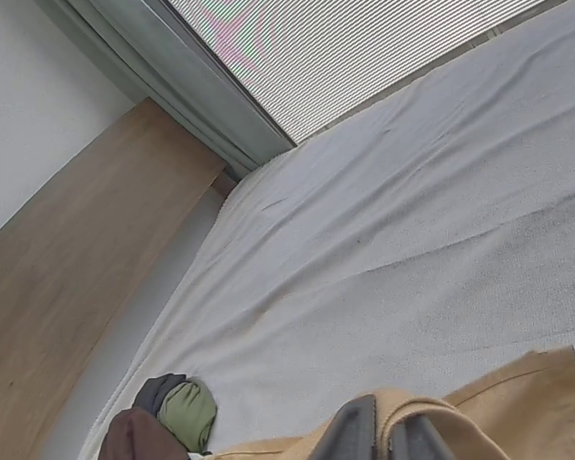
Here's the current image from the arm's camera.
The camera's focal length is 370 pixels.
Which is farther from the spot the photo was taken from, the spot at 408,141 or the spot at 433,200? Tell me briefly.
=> It's the spot at 408,141.
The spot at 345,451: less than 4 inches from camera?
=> yes
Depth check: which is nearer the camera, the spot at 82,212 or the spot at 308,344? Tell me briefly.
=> That would be the spot at 308,344.
